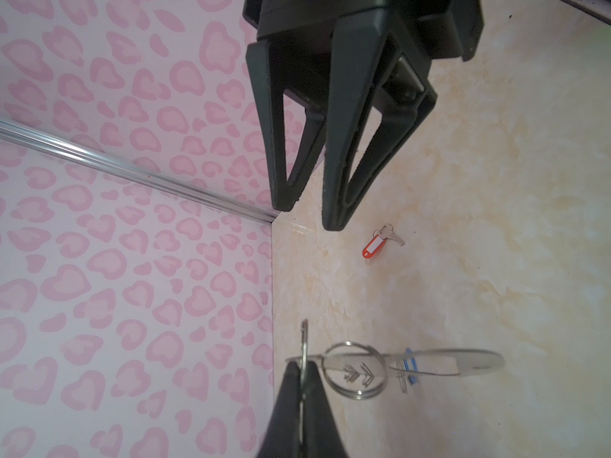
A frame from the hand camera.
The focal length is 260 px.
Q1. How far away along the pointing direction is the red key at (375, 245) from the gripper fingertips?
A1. 12.2 inches

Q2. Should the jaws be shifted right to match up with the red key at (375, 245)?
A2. yes

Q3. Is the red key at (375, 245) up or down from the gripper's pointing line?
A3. down

